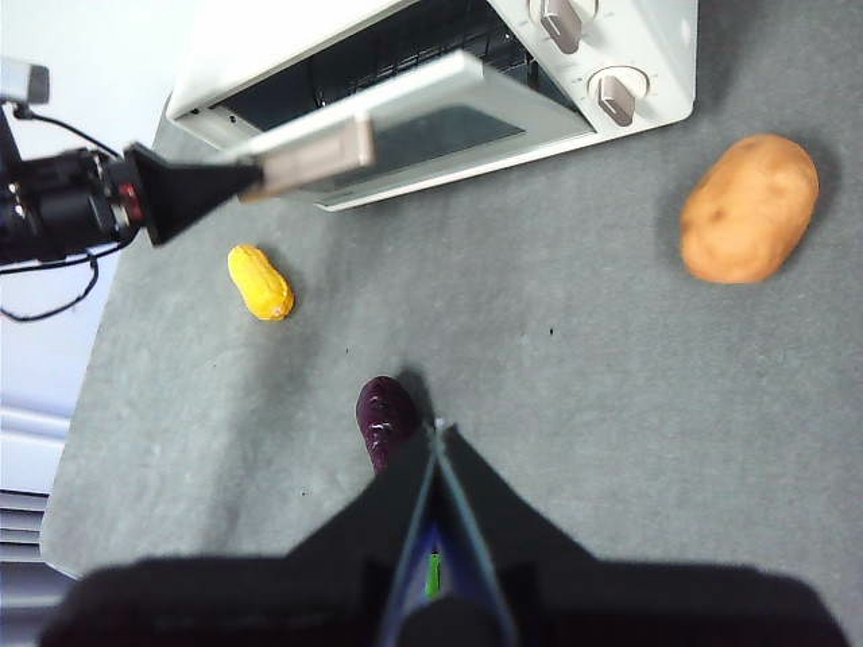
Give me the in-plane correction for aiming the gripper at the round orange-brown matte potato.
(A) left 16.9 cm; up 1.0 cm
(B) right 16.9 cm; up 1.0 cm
B

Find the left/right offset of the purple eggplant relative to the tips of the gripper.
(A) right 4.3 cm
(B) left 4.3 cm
B

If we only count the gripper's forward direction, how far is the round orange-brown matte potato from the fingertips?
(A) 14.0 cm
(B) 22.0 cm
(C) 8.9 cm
B

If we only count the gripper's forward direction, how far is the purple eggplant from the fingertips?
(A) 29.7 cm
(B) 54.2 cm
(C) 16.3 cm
A

